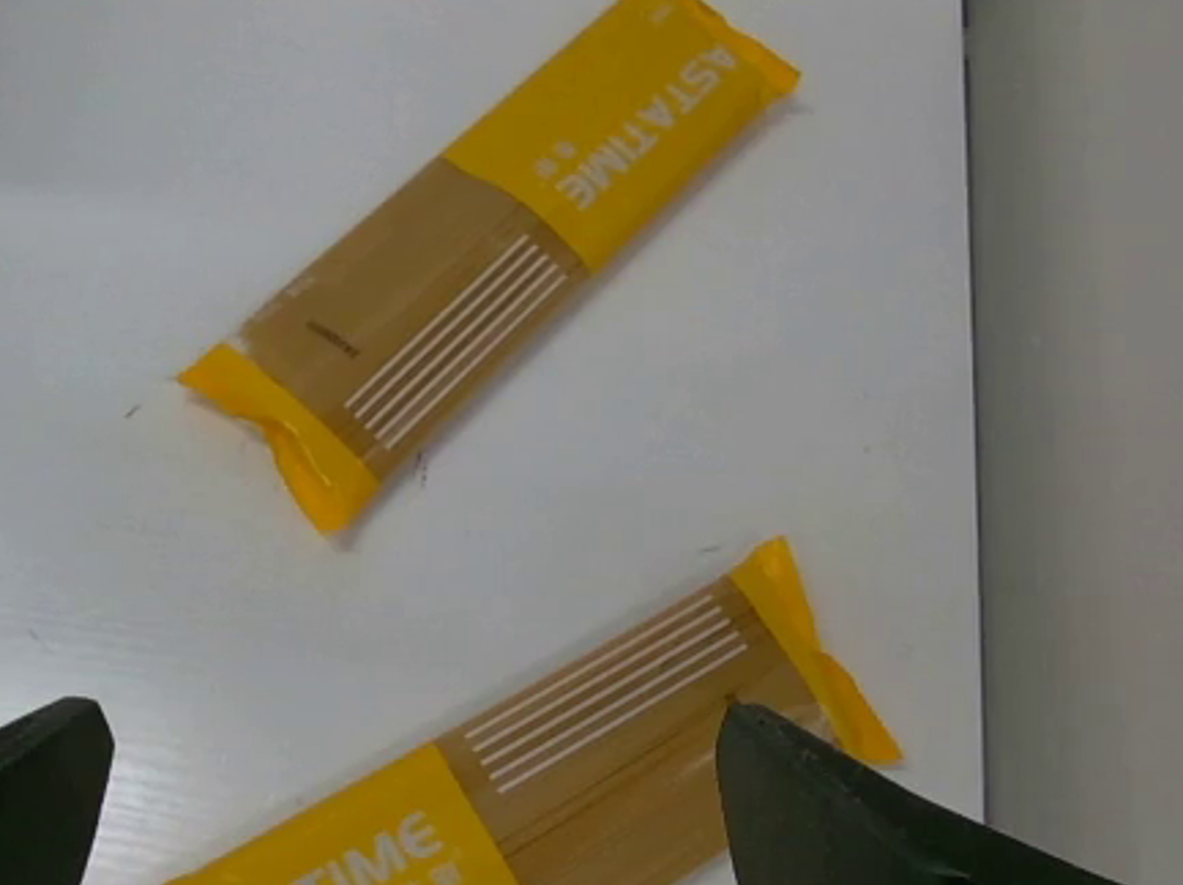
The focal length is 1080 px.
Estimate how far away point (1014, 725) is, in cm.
42.0
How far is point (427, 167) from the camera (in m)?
0.458
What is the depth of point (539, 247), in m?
0.441
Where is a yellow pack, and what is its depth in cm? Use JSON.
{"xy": [351, 370], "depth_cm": 41.7}
